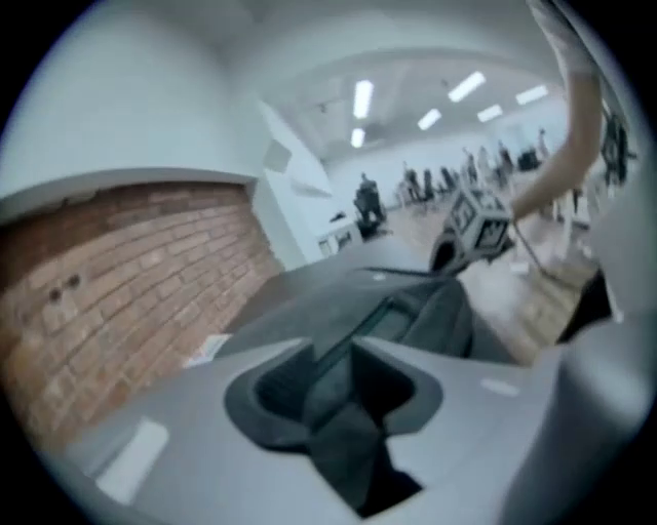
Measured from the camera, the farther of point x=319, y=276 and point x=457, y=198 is point x=319, y=276.
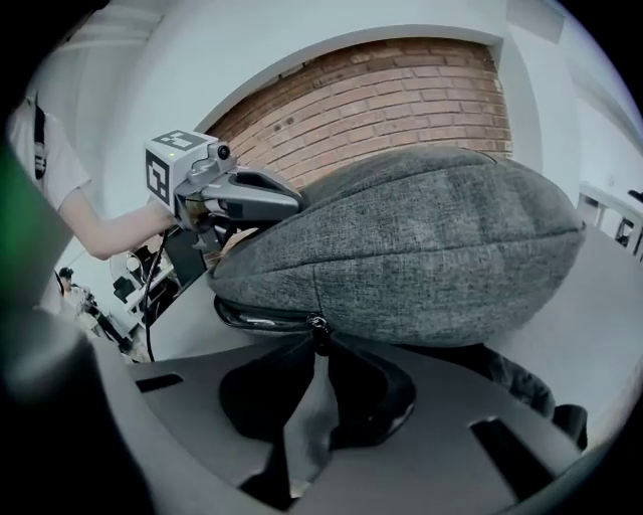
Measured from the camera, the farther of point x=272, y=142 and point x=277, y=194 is point x=272, y=142.
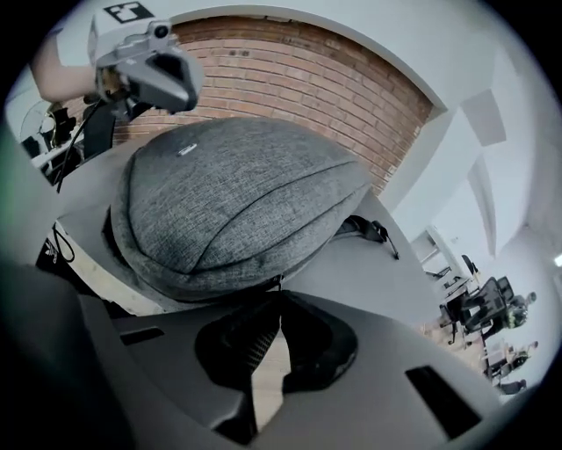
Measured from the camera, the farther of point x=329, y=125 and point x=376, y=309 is point x=329, y=125.
